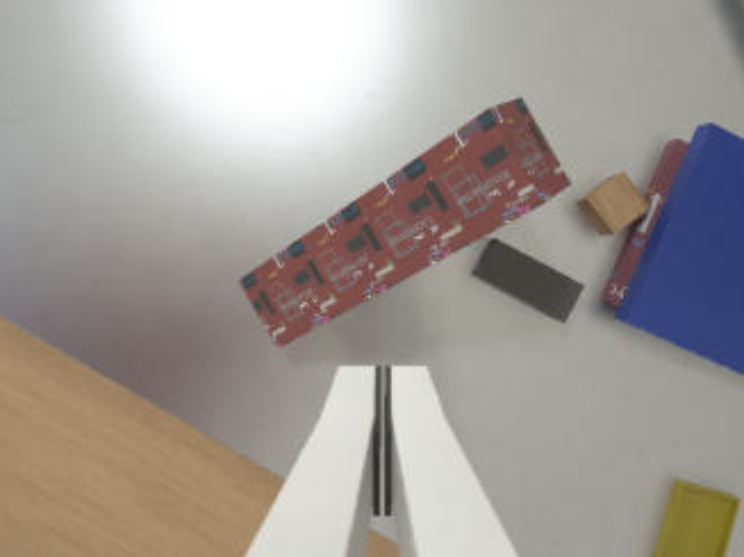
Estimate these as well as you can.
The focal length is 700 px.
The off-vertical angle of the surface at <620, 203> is 90°.
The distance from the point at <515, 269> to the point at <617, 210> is 9 cm.
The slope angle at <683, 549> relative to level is 0°.
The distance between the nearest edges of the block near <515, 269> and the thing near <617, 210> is 4 cm.
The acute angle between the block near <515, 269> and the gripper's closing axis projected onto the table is 28°.
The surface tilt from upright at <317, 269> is 51°.
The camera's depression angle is 88°.
